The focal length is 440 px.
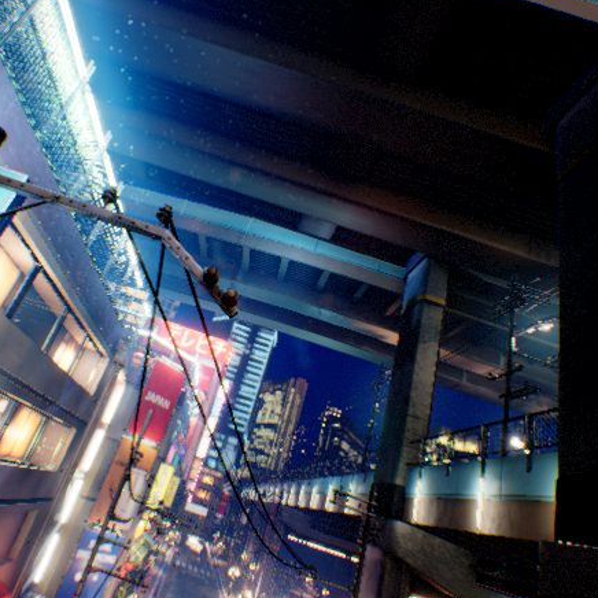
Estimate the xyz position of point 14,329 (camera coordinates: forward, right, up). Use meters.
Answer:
(9.61, -6.68, -0.71)

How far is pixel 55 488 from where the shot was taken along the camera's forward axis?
53.2 ft

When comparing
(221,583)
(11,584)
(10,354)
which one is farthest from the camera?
(221,583)

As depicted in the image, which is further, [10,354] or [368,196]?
[368,196]

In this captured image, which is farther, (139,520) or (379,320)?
(379,320)

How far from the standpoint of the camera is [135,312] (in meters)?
22.6

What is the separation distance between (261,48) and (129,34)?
5.97 m

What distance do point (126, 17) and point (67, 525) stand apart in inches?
941

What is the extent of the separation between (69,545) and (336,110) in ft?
79.9

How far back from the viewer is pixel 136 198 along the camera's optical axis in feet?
110

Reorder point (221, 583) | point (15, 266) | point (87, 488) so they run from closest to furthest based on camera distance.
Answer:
1. point (15, 266)
2. point (87, 488)
3. point (221, 583)

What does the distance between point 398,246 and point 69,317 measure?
22.3 m

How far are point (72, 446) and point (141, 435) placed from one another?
270cm

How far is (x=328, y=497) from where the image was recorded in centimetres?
3443

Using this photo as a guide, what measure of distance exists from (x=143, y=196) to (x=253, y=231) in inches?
365

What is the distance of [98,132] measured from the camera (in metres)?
10.8

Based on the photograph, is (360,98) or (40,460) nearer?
(40,460)

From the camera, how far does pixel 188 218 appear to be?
3316 cm

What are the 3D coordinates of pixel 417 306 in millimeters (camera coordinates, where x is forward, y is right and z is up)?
(27569, 6998, -422)

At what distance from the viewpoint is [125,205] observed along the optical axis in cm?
3313

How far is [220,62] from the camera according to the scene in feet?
62.6

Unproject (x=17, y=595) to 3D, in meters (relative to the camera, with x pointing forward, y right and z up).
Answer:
(14.86, -10.16, -10.65)

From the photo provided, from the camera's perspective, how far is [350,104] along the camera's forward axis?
19619 millimetres
